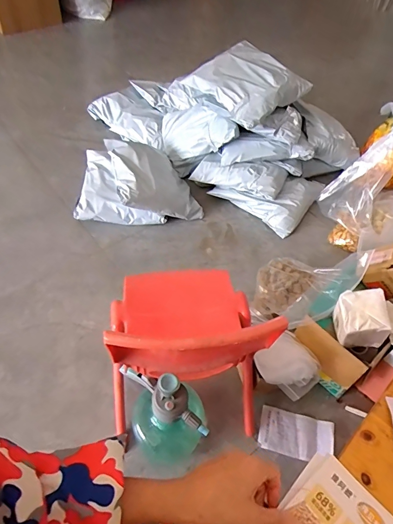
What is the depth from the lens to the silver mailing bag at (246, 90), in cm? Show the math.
Opposite edges: (181, 81), (312, 87)
Physical size parallel to the image plane ≈ 46.0 cm
Apparent size = √((312 - 181)² + (87 - 81)²) = 131 px
Focal length ≈ 360 px
Depth = focal length × physical size / apparent size = 360 × 46.0 / 131 = 126.4 cm
